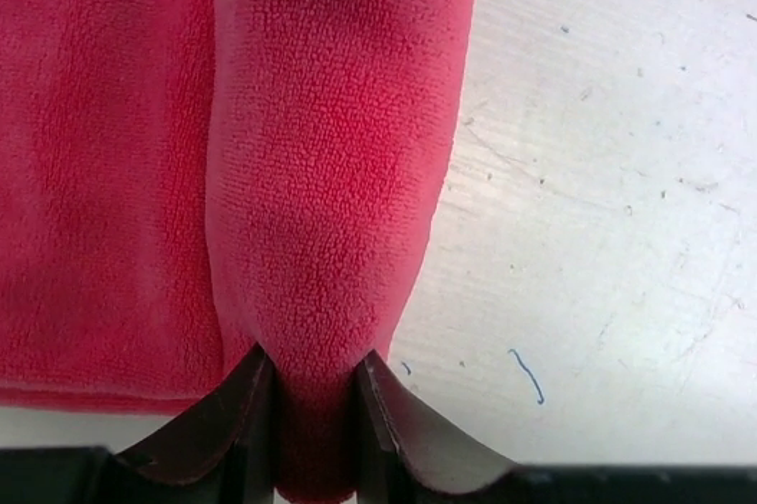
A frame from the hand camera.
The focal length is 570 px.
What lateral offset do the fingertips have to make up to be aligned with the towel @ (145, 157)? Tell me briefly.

From here, 4.8 cm to the left.

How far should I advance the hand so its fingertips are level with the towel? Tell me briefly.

Estimated 4.8 cm.

